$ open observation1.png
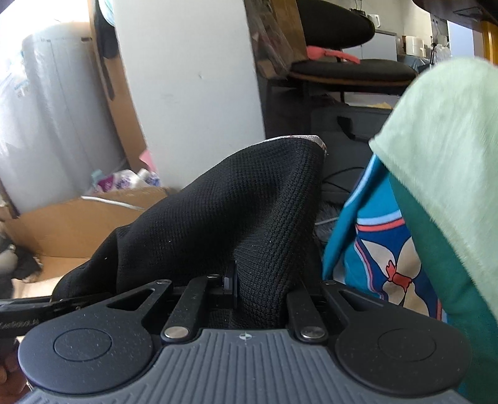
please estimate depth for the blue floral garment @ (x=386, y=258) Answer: ~22.1 centimeters.
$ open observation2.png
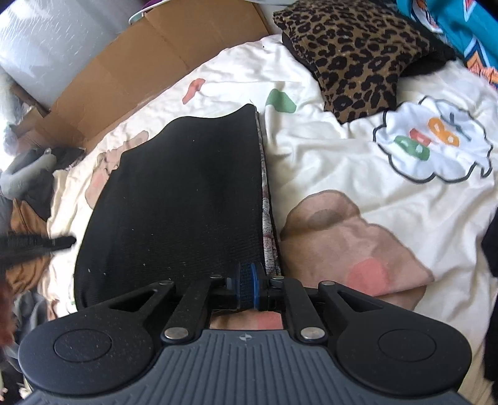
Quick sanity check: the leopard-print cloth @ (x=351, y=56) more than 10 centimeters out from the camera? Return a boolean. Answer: True
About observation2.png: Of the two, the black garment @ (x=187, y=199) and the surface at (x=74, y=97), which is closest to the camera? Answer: The black garment @ (x=187, y=199).
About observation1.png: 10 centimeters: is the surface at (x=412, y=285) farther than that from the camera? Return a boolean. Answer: True
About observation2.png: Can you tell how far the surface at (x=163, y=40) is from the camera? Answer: ~43.3 centimeters.
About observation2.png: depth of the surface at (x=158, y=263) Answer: ~23.7 centimeters.
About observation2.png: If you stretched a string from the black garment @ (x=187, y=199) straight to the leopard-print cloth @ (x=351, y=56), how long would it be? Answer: ~28.5 centimeters.
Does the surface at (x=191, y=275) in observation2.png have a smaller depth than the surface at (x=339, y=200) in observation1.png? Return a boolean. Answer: True
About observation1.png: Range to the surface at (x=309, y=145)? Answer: ~9.9 centimeters.
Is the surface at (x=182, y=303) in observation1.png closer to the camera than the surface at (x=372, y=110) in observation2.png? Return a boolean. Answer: True
